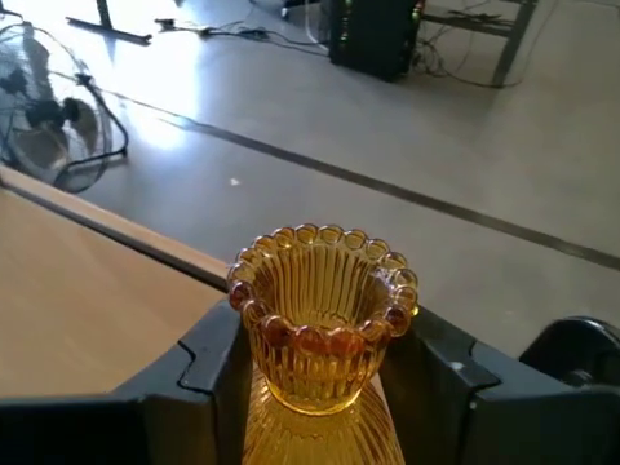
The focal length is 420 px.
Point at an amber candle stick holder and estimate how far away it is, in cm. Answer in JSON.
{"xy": [320, 283], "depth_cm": 10.7}
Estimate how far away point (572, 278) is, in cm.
143.8
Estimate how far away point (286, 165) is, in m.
1.85
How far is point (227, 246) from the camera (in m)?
1.49
